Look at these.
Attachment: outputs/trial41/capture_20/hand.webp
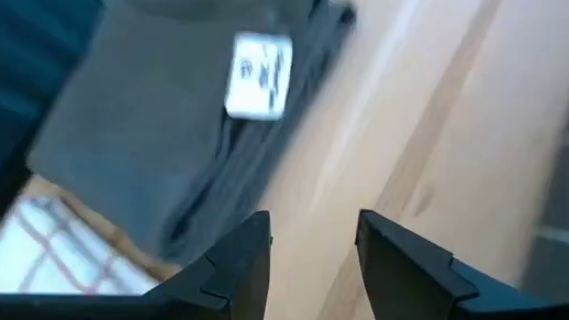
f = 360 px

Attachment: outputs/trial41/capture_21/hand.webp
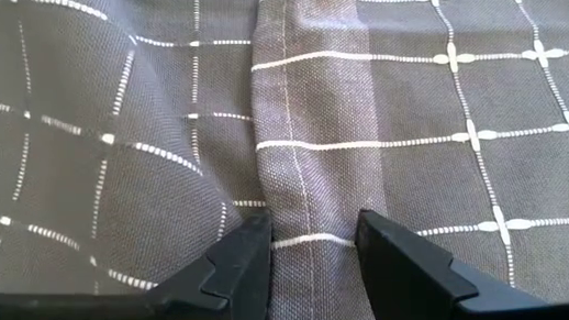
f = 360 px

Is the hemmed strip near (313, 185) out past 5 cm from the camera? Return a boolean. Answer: true
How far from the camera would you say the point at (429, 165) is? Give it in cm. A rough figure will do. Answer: around 13 cm
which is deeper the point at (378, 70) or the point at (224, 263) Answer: the point at (378, 70)
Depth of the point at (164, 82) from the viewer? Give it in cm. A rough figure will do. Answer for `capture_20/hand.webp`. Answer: around 27 cm
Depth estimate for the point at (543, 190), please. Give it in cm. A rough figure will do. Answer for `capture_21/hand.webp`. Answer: around 13 cm
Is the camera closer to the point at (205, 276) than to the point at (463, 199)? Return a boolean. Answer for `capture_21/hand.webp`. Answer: true
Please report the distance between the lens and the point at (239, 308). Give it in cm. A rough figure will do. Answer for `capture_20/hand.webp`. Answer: around 6 cm
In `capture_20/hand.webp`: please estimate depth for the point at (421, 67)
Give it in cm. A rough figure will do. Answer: around 21 cm
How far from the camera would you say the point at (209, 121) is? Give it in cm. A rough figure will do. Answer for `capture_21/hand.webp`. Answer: around 13 cm
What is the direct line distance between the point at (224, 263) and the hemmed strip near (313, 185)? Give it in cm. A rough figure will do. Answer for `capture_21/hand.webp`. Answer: around 5 cm
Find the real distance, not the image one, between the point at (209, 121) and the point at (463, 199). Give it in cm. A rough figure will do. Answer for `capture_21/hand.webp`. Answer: around 9 cm
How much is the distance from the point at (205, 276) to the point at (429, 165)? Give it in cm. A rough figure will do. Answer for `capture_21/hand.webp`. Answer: around 9 cm
